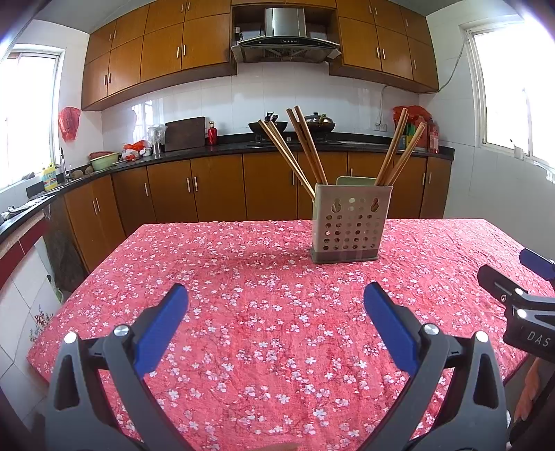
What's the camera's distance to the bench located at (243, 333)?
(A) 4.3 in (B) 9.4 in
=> B
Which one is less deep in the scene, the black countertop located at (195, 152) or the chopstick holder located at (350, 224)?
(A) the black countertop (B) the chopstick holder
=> B
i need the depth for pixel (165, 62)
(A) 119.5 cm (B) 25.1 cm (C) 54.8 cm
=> A
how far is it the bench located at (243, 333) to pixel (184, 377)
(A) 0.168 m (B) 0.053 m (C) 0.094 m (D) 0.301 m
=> C
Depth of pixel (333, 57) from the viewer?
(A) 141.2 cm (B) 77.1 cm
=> A
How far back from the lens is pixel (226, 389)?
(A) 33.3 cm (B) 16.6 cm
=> B
